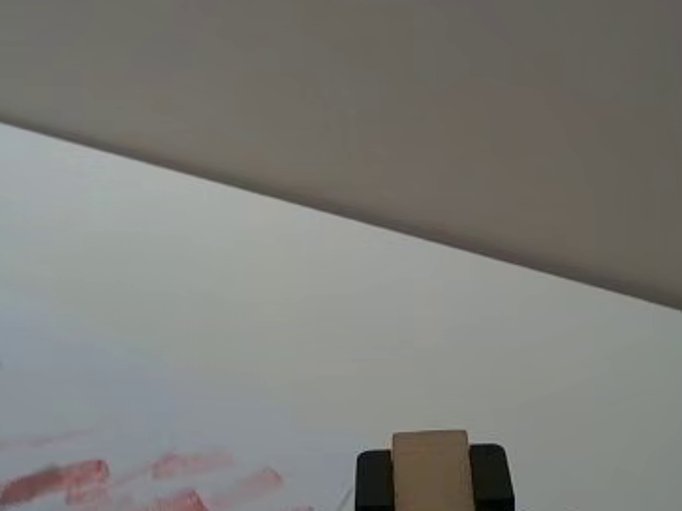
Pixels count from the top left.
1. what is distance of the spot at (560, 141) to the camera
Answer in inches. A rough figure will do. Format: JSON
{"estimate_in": 16}
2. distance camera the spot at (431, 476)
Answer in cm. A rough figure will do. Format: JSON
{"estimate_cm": 15}
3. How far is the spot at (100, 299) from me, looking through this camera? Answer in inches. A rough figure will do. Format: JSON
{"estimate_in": 16}
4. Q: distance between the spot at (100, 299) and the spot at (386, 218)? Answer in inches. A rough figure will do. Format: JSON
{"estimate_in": 7}
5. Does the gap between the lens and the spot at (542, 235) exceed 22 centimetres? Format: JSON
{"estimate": true}
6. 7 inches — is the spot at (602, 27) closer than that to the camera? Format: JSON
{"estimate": false}
